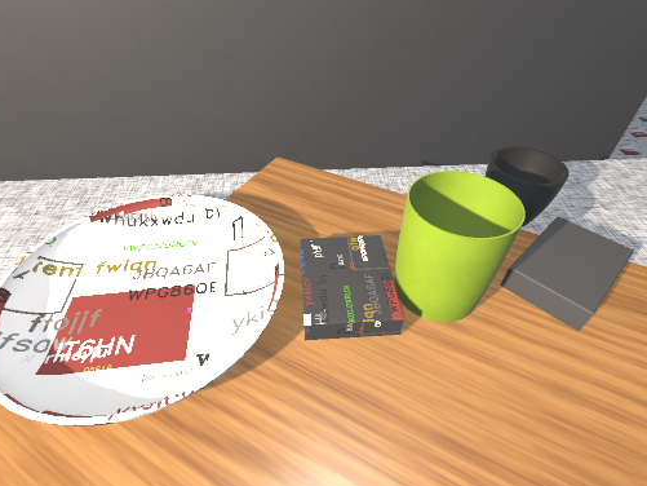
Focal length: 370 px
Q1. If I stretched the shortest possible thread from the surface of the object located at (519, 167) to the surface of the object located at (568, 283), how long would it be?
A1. 1.1 cm

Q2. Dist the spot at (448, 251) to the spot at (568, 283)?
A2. 11.6 cm

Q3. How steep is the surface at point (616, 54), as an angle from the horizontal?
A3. 90 deg

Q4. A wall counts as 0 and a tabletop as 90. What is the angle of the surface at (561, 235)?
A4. 90 deg

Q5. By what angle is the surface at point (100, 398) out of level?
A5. 23 deg

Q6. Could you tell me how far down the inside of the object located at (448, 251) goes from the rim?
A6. 7.8 cm

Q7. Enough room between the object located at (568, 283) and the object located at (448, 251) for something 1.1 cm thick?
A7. Yes

